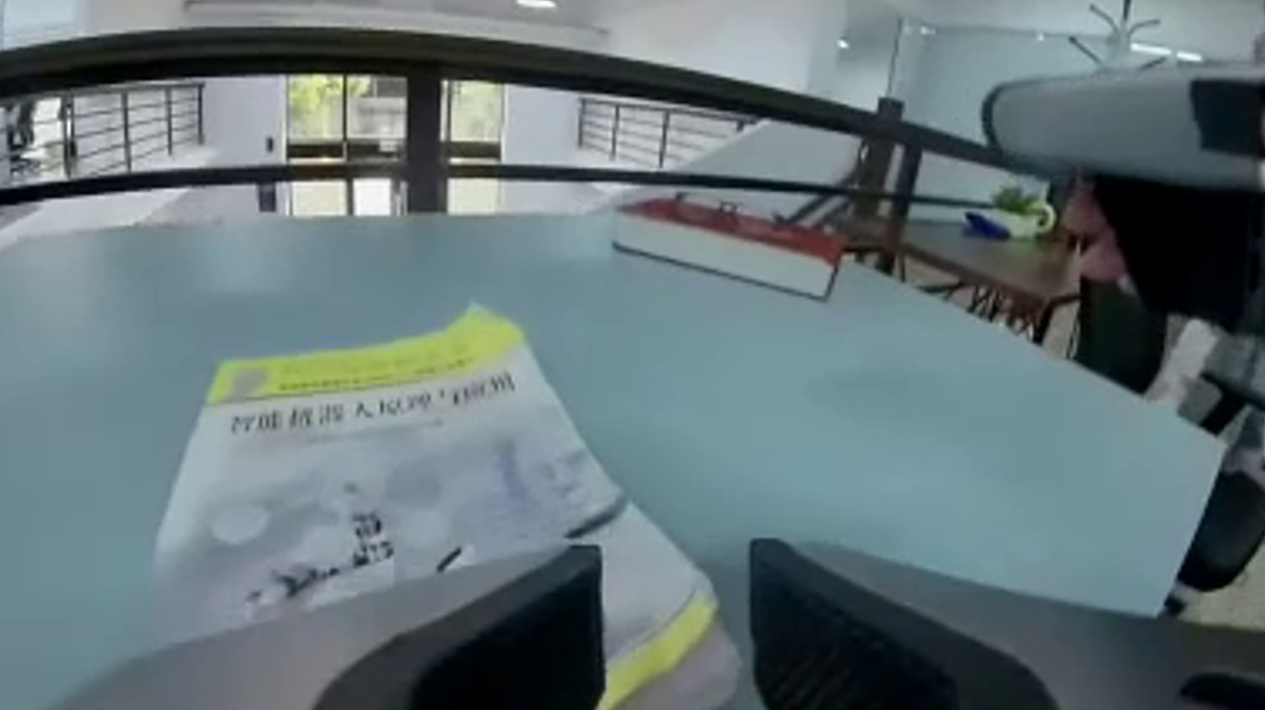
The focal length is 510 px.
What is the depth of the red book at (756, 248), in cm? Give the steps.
Physical size ≈ 27.3 cm
Edge pixels: (617, 215), (836, 268)
Size in pixels = √((836 − 617)² + (268 − 215)²) = 225 px
Distance from the camera = focal length × physical size ÷ size in pixels = 510 × 27.3 ÷ 225 = 61.9 cm
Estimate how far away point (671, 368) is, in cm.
37.3
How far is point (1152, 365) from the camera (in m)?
0.891
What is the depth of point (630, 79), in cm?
94.2
